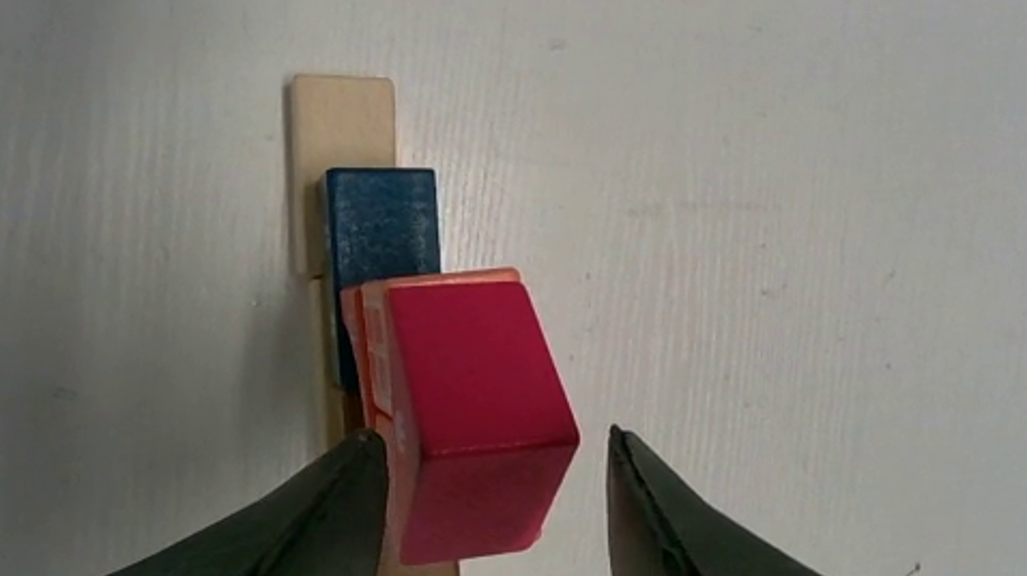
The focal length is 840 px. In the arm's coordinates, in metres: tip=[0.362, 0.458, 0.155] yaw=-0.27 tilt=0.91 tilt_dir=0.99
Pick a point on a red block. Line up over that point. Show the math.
Red block: pixel (467, 400)
Where the gripper would land: (486, 444)
Gap right in the image ≈ -0.001 m
Gap up in the image ≈ 0.008 m
Image right, in the arm's axes = (cos(yaw), sin(yaw)) = (cos(-0.27), sin(-0.27)) = (0.964, -0.267)
Image up, in the arm's axes = (-sin(yaw), cos(yaw)) = (0.267, 0.964)
Move = gap right · image right + gap up · image up = -0.001 · (0.964, -0.267) + 0.008 · (0.267, 0.964) = (0.001, 0.008) m
Goal = tip + move = (0.362, 0.458) + (0.001, 0.008) = (0.363, 0.466) m
Distance to move = √(0.001² + 0.008²) = 0.008 m
Already lined up (within 0.02 m)? 0.008 < 0.02, so yes
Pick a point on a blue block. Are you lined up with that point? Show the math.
Blue block: pixel (381, 224)
Where the gripper would land: (486, 444)
Gap right in the image ≈ -0.003 m
Gap up in the image ≈ 0.049 m
Image right, in the arm's axes = (cos(yaw), sin(yaw)) = (cos(-0.27), sin(-0.27)) = (0.964, -0.267)
Image up, in the arm's axes = (-sin(yaw), cos(yaw)) = (0.267, 0.964)
Move = gap right · image right + gap up · image up = -0.003 · (0.964, -0.267) + 0.049 · (0.267, 0.964) = (0.010, 0.048) m
Goal = tip + move = (0.362, 0.458) + (0.010, 0.048) = (0.372, 0.506) m
Distance to move = √(0.010² + 0.048²) = 0.049 m
Lined up (within 0.02 m)? 0.049 ≥ 0.02, so no
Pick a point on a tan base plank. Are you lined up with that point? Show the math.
Tan base plank: pixel (340, 149)
Where the gripper would land: (486, 444)
Gap right in the image ≈ -0.010 m
Gap up in the image ≈ 0.074 m
Image right, in the arm's axes = (cos(yaw), sin(yaw)) = (cos(-0.27), sin(-0.27)) = (0.964, -0.267)
Image up, in the arm's axes = (-sin(yaw), cos(yaw)) = (0.267, 0.964)
Move = gap right · image right + gap up · image up = -0.010 · (0.964, -0.267) + 0.074 · (0.267, 0.964) = (0.010, 0.074) m
Goal = tip + move = (0.362, 0.458) + (0.010, 0.074) = (0.372, 0.532) m
Distance to move = √(0.010² + 0.074²) = 0.075 m
Lined up (within 0.02 m)? 0.075 ≥ 0.02, so no
